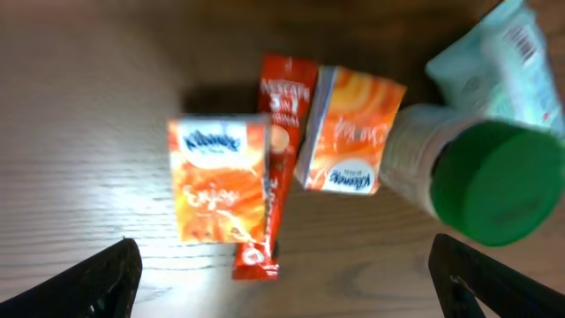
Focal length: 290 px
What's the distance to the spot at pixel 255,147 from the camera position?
14.4 cm
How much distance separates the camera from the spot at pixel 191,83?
16.6 cm
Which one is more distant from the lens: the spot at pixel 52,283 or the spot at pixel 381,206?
the spot at pixel 381,206
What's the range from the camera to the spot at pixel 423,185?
16.1 cm
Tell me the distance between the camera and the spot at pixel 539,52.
19.7 cm
